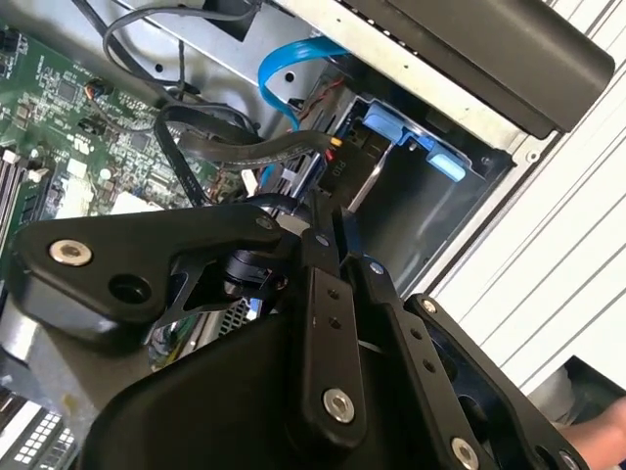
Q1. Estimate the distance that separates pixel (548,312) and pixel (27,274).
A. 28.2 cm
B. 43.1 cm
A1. B

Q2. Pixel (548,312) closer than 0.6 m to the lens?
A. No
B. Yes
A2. B

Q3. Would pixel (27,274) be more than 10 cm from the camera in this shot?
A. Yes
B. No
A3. B

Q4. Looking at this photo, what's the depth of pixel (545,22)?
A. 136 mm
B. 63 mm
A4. A

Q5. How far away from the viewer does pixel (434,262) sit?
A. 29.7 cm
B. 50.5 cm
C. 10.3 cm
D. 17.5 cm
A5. D

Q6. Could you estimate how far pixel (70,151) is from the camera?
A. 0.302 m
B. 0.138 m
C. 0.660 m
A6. A

